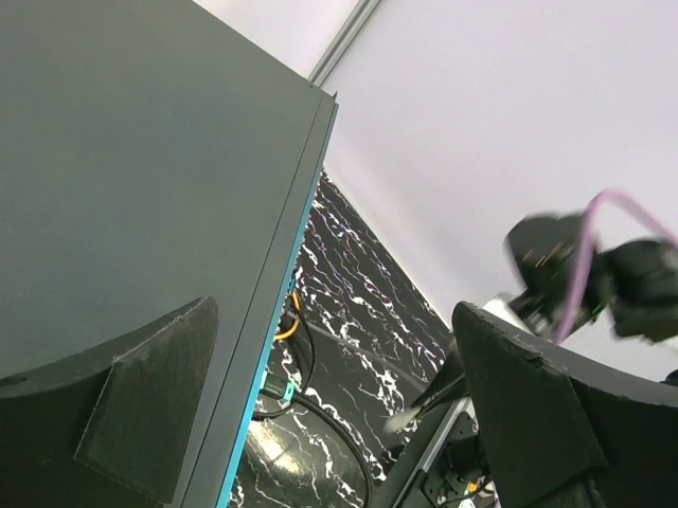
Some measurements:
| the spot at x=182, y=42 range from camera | 34.5 centimeters |
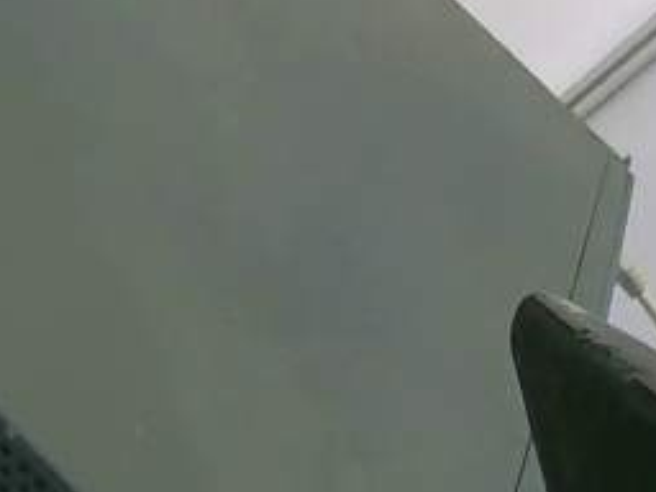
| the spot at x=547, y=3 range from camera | 93.8 centimeters |
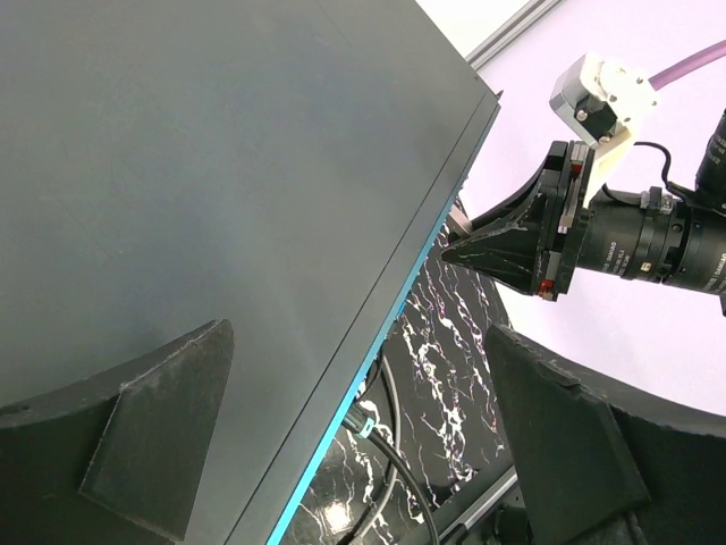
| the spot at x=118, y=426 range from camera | 8.1 centimeters |
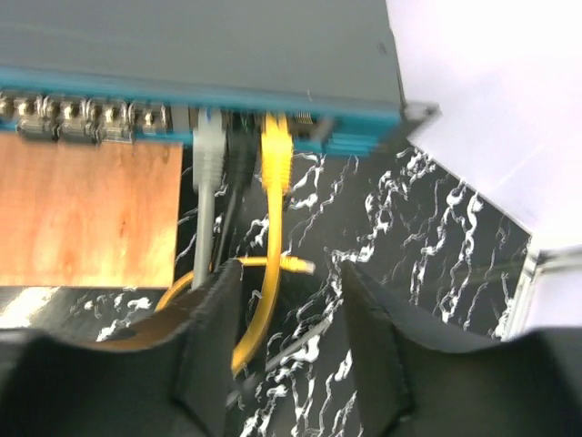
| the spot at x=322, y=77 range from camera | 15.2 centimeters |
